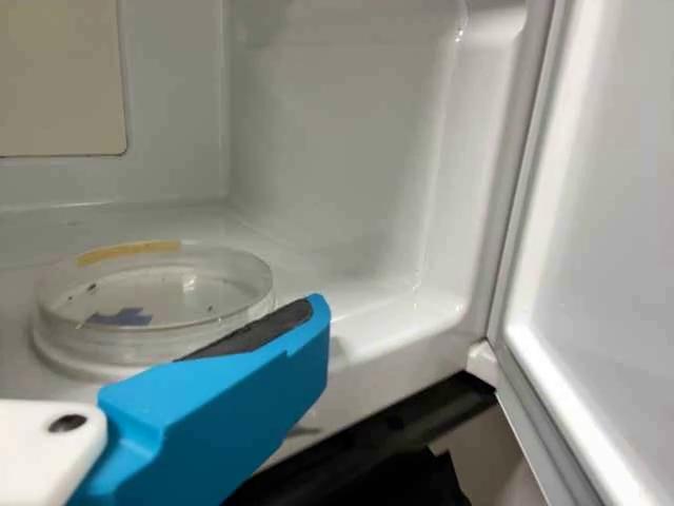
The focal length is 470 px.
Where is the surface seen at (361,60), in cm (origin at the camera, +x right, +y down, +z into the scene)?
(1.3, -10.1, 25.1)

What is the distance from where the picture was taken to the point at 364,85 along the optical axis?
0.250 meters

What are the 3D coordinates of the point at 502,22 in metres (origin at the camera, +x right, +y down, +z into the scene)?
(0.062, -0.086, 0.178)

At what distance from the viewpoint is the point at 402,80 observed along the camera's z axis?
0.741 ft

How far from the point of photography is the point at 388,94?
0.773 feet

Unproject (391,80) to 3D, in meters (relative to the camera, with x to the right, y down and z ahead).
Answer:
(0.027, -0.084, 0.233)

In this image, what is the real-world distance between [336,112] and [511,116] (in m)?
0.117

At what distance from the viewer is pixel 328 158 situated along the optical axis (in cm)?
28.2

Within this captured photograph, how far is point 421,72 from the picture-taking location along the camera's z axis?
0.708 ft

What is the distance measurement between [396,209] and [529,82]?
0.083m

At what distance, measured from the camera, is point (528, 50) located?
0.174 meters

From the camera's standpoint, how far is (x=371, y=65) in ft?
0.802

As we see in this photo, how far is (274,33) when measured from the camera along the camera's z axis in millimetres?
319

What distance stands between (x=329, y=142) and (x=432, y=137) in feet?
0.273

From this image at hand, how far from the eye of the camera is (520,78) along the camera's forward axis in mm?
177
